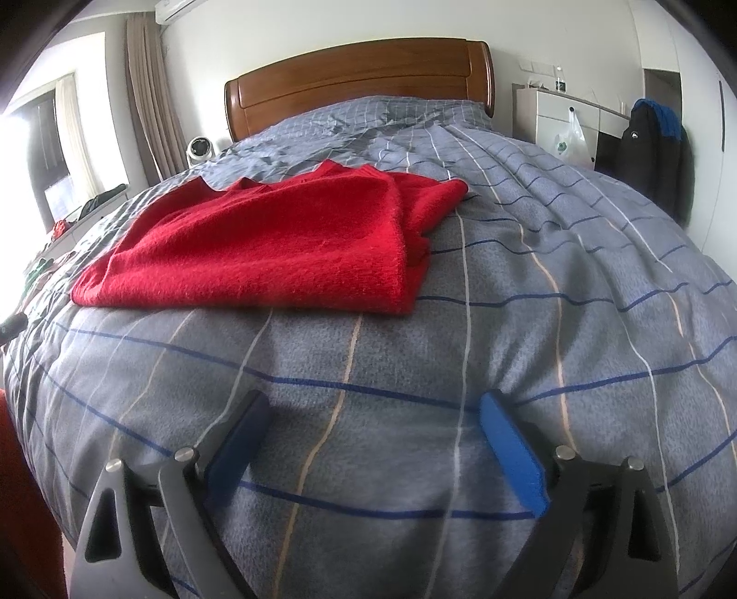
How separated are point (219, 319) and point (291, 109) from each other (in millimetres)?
1841

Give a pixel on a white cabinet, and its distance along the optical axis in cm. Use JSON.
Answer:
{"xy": [553, 125], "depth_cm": 95.6}

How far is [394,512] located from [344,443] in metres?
0.027

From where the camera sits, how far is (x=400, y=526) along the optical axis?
2.42 inches

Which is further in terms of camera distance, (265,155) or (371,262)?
(265,155)

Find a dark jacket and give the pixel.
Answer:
(654, 152)

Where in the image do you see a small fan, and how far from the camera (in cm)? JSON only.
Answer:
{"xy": [199, 149], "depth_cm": 160.2}

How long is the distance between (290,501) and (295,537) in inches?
0.46

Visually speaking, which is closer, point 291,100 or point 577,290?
point 577,290

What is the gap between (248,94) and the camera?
134.5 cm

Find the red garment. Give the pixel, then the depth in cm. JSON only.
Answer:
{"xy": [277, 249], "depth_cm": 15.8}

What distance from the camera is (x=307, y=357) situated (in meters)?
0.108

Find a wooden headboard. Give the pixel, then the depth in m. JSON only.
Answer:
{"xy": [359, 83], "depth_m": 1.239}

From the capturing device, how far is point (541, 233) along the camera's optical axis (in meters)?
0.176

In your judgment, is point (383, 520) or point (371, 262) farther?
point (371, 262)

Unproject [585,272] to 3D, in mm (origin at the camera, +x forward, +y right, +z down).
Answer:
(130, 125, -25)

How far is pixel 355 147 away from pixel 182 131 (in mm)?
2302

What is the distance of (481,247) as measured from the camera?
0.156 m

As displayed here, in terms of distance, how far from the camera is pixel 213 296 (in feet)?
0.436

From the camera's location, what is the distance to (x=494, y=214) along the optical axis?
7.84 inches

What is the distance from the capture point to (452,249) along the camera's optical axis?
15.8 centimetres

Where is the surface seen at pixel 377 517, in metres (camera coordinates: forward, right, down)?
(0.064, 0.001, 0.056)
